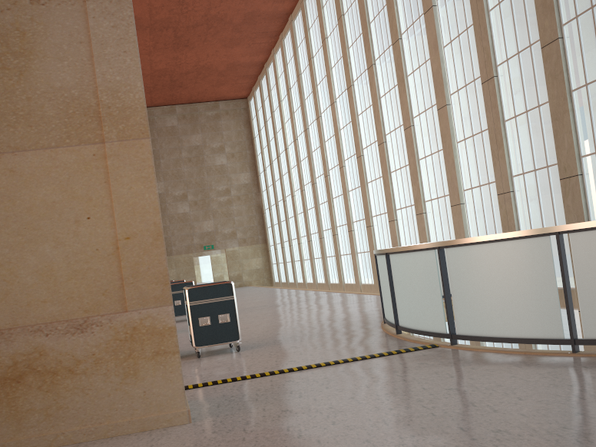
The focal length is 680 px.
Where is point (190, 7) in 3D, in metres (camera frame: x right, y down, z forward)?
(-6.34, -12.67, 40.37)

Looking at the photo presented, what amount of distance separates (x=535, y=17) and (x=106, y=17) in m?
13.8

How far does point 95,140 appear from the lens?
8.25 metres

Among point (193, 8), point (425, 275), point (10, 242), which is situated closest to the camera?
point (10, 242)

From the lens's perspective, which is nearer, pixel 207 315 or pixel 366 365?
pixel 366 365

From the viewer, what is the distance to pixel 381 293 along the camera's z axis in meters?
16.0

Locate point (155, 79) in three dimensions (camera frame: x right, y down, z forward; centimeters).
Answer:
(-1119, -1128, 5366)

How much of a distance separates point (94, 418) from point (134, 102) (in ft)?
12.6

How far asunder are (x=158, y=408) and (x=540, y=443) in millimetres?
4473

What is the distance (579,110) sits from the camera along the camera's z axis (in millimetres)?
17309

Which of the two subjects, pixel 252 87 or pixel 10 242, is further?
pixel 252 87

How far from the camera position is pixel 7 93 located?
8.08 metres

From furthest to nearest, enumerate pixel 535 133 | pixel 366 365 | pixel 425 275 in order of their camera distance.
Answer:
1. pixel 535 133
2. pixel 425 275
3. pixel 366 365

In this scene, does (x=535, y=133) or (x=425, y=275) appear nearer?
(x=425, y=275)

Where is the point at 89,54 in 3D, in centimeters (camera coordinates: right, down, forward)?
(-254, -205, 831)

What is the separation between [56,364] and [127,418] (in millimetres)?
1068

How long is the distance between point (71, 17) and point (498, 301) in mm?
7133

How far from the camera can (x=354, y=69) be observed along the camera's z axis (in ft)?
110

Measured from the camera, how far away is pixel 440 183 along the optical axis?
25630mm

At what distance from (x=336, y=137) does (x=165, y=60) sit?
18.0 metres

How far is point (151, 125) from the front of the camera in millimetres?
61906

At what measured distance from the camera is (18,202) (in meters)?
8.00

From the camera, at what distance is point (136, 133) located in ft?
27.3
